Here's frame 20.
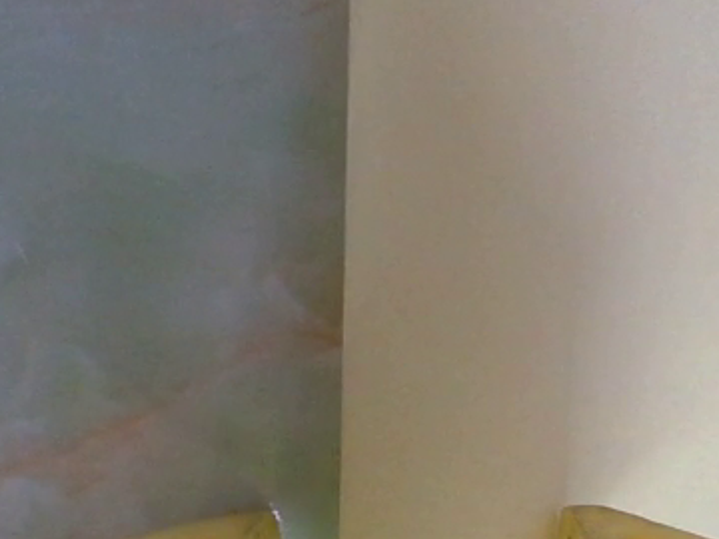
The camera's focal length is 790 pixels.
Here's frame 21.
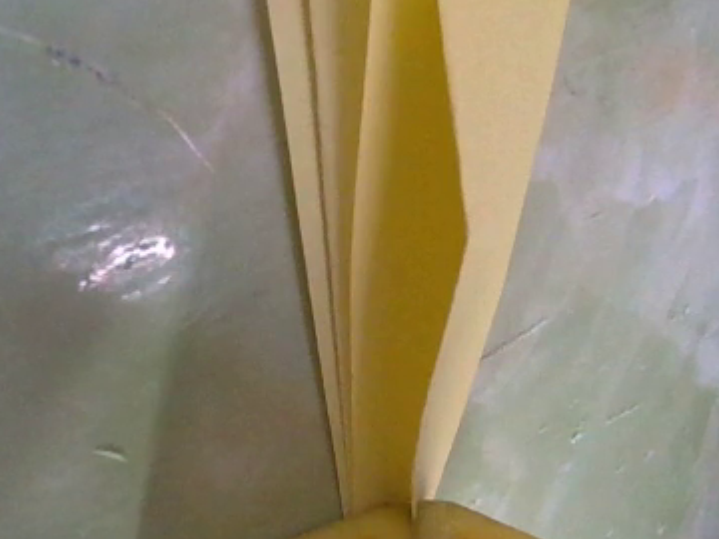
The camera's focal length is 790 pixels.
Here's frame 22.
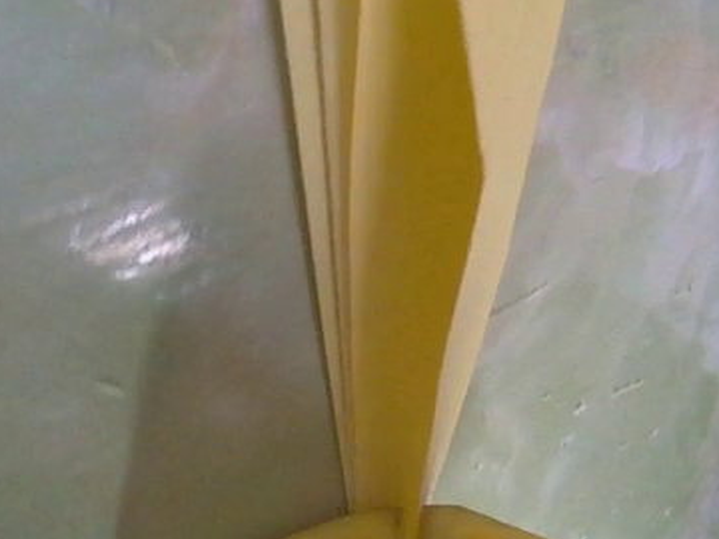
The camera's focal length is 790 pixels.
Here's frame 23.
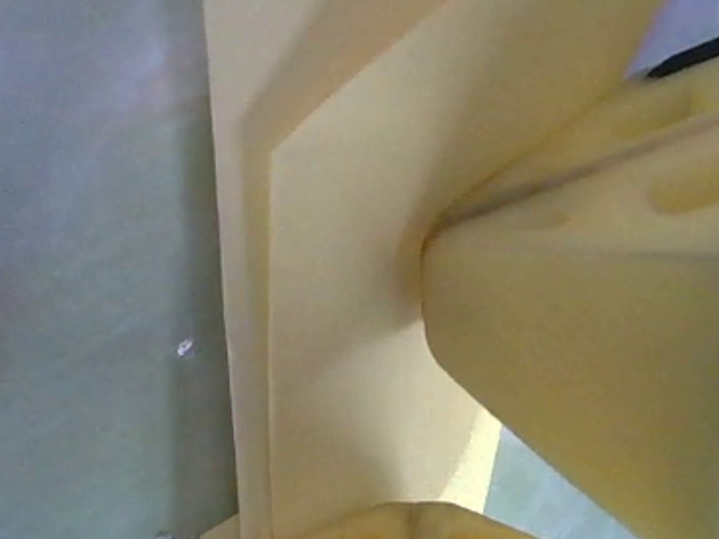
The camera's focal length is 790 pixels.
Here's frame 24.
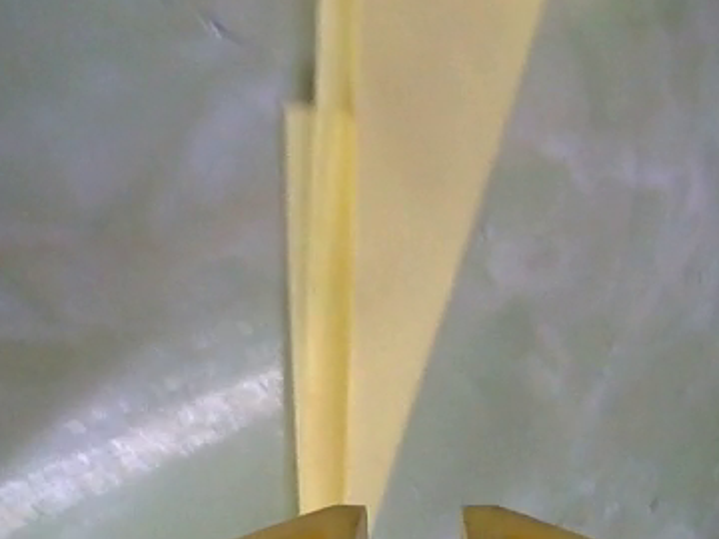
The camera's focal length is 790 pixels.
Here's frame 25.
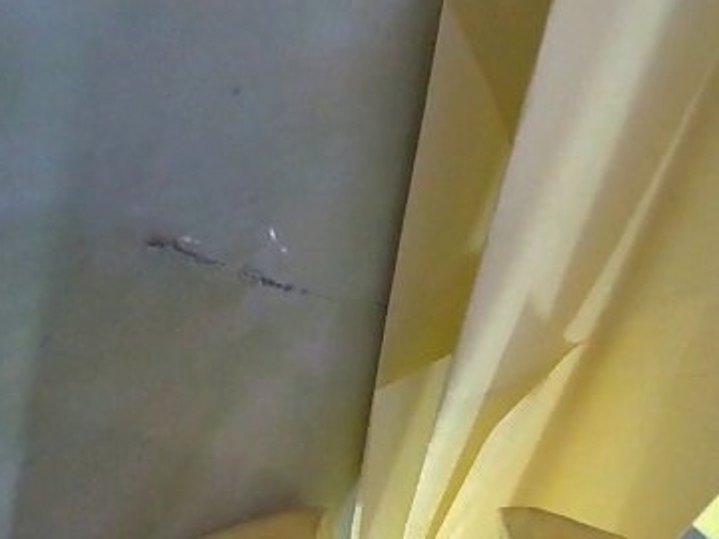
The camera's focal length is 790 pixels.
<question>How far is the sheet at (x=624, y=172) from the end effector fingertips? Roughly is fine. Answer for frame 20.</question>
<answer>2 inches</answer>
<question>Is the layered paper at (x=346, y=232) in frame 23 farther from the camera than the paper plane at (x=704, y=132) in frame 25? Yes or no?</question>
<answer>no</answer>
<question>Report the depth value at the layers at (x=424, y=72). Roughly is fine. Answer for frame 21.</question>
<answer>3 inches</answer>
